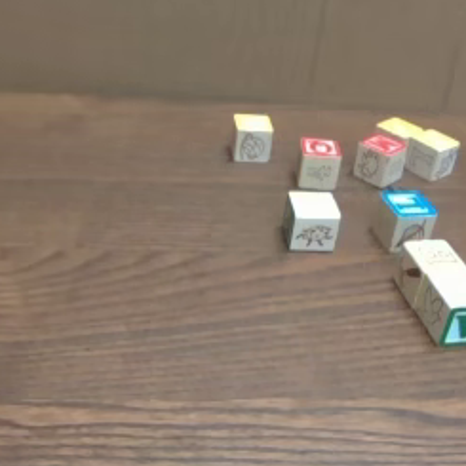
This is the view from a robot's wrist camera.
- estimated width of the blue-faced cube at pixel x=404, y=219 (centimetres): 4.0
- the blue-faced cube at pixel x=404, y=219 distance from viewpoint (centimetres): 40.7
